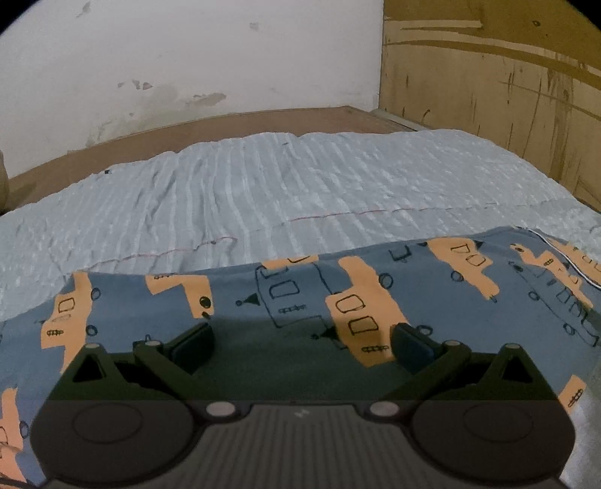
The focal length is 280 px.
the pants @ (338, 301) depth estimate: 15.9cm
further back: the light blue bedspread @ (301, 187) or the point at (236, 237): the light blue bedspread @ (301, 187)
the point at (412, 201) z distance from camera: 26.8cm
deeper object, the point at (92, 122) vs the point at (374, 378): the point at (92, 122)
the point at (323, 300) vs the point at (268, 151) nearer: the point at (323, 300)
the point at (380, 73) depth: 111.5cm
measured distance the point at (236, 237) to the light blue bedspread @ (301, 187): 9.6cm
